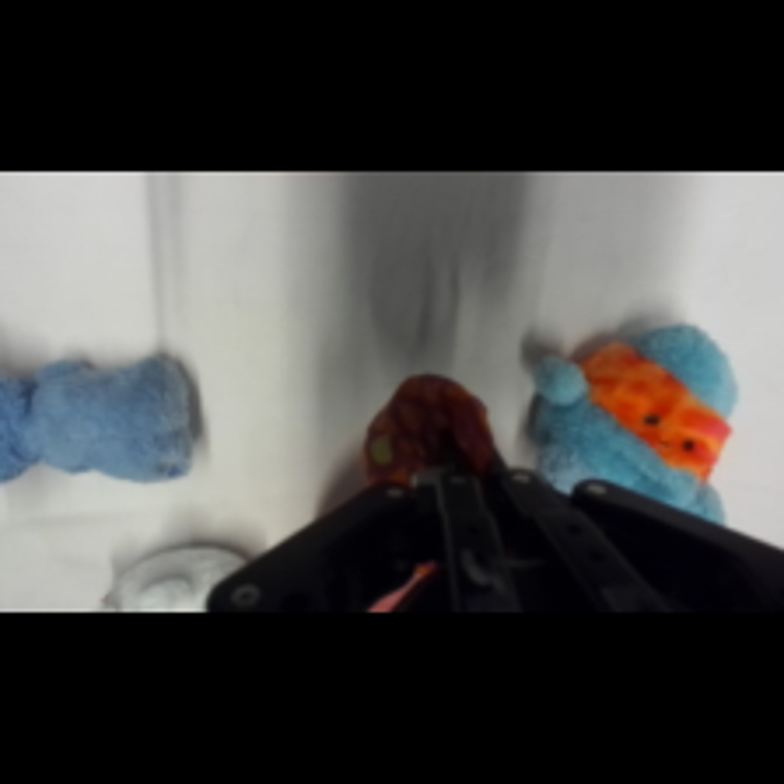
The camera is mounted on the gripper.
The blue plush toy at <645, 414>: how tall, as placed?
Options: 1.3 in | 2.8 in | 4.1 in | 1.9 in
2.8 in
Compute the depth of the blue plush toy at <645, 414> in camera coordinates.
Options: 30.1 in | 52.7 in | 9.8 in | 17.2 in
9.8 in
